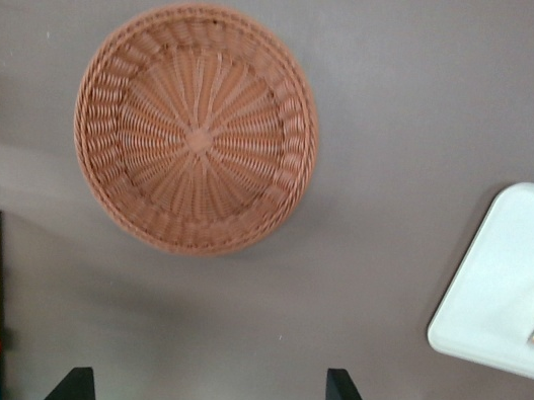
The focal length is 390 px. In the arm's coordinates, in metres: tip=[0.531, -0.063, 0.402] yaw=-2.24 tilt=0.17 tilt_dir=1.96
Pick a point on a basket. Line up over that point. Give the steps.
Basket: pixel (197, 127)
Where the gripper would land: (255, 198)
Error right in the picture: about -0.075 m
Error up in the picture: about 0.093 m
Picture right, in the arm's axes = (cos(yaw), sin(yaw)) = (cos(-2.24), sin(-2.24)) = (-0.620, -0.784)
Picture up, in the arm's axes = (-sin(yaw), cos(yaw)) = (0.784, -0.620)
Move = error right * picture right + error up * picture up = -0.075 * (-0.620, -0.784) + 0.093 * (0.784, -0.620) = (0.119, 0.001) m
Target = tip + move = (0.531, -0.063) + (0.119, 0.001) = (0.650, -0.062) m
Distance to move = sqrt(0.119^2 + 0.001^2) = 0.119 m
Already lined up (within 0.02 m)? 0.119 >= 0.02, so no
